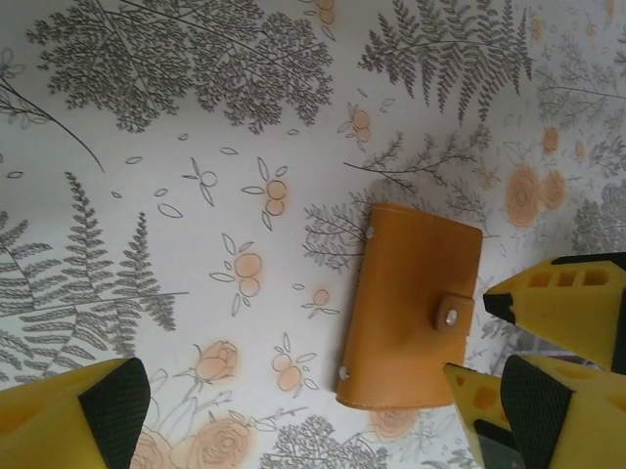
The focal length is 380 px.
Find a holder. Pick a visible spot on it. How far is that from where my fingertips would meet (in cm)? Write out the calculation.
Where the fingertips would meet: pixel (323, 374), depth ≈ 9.4 cm
Holder: pixel (411, 308), depth ≈ 19.7 cm
Ahead = object depth − fingertip depth = 19.7 − 9.4 = 10.3 cm
Right of the fingertips ≈ 4.7 cm
Down from the fingertips ≈ 0.3 cm
Straight-line distance = √(ahead² + right² + down²) = √(10.3² + 4.7² + 0.3²) = 11.3 cm
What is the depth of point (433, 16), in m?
0.222
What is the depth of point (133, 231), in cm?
14.8
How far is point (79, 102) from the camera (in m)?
0.136
